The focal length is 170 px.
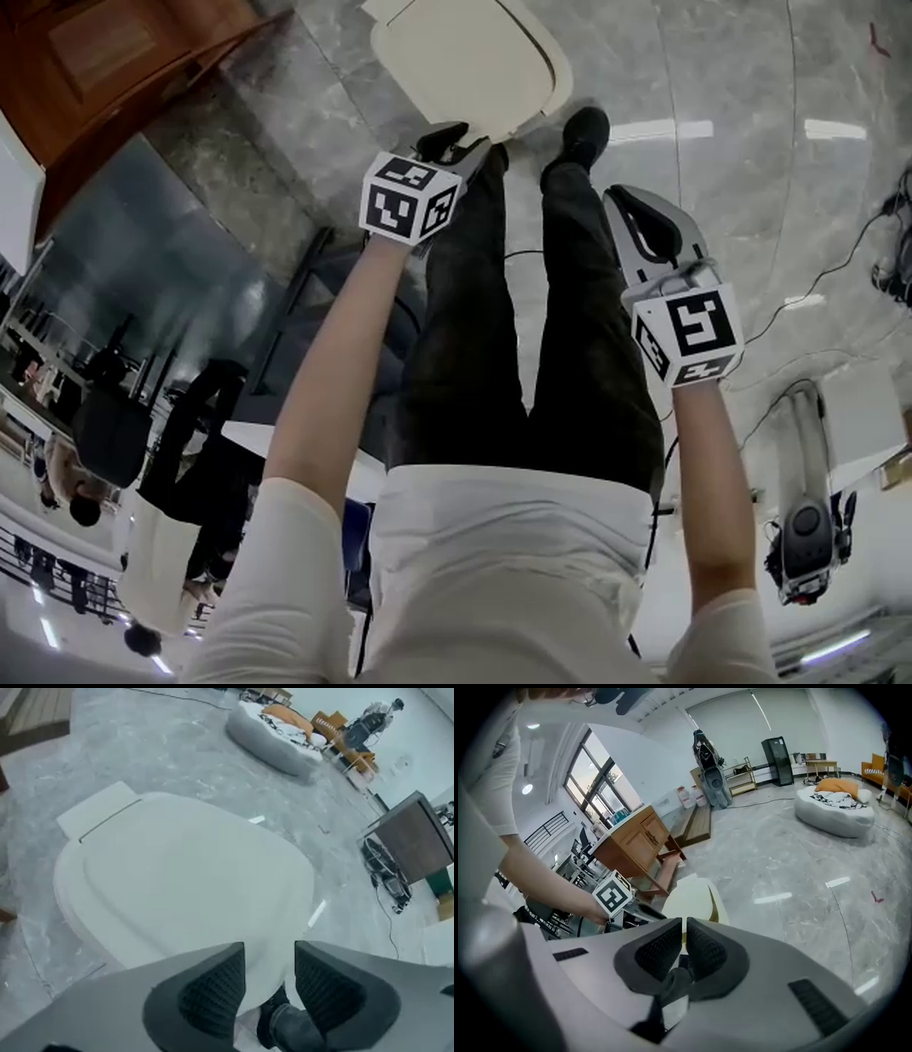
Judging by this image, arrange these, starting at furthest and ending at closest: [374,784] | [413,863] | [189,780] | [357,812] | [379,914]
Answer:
1. [374,784]
2. [357,812]
3. [413,863]
4. [379,914]
5. [189,780]

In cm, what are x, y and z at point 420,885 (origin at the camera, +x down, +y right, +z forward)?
(34.9, 346.4, 193.9)

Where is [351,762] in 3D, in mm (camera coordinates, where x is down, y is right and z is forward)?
(-2362, 2592, 2716)

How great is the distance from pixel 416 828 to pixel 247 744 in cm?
175.1

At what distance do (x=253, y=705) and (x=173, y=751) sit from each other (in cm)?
103.8

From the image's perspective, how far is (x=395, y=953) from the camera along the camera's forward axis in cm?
86.8

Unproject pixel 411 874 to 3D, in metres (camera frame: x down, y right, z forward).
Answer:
(0.083, 1.913, 1.186)

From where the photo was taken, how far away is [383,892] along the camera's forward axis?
114.1cm

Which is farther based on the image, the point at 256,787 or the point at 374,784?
the point at 374,784

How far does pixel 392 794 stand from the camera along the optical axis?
2.721 meters

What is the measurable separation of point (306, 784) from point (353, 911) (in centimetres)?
119.8

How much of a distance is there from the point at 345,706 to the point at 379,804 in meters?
2.684

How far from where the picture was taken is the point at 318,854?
977 millimetres

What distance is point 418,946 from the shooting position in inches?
41.24

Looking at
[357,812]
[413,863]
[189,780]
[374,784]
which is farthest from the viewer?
[374,784]

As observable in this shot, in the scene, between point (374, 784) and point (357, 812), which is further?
point (374, 784)

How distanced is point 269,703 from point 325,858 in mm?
2956

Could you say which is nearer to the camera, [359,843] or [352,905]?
[352,905]

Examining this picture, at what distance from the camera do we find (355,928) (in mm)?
830

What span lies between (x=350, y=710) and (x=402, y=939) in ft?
16.469

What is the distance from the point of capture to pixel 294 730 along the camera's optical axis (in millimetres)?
1172

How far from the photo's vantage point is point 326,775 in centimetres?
186.3

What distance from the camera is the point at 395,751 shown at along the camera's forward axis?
2210 mm
